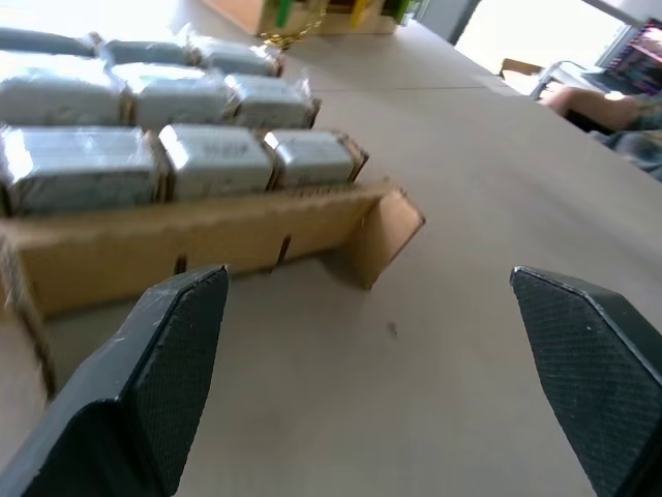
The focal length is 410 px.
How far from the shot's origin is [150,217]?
0.444 feet

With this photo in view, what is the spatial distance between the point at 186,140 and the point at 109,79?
0.040m

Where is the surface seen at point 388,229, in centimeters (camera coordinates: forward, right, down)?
(19.3, 2.6, -1.0)

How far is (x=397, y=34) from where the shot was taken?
576 mm

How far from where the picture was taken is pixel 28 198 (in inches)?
4.67

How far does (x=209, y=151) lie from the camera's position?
0.150 m

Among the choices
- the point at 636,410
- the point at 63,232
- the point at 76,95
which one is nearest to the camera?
the point at 636,410

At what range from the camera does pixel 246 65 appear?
0.219 m

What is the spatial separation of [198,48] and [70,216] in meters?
0.121

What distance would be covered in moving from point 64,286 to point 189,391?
77 mm

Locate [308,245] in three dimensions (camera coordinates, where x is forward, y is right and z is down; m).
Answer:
(0.191, -0.012, -0.002)

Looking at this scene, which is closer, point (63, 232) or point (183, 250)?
point (63, 232)

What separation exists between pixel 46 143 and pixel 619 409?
0.159 m

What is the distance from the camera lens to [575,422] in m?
0.076

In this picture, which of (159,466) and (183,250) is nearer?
(159,466)

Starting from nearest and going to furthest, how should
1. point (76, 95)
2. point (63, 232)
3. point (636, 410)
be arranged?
point (636, 410)
point (63, 232)
point (76, 95)

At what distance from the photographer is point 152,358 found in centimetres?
6.2

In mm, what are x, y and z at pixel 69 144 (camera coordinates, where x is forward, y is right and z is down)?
(128, -83, -34)

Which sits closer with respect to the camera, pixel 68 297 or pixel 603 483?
pixel 603 483

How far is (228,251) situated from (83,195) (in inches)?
2.07

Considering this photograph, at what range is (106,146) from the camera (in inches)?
5.24

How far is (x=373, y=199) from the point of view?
19.5 cm

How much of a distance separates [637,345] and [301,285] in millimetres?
140
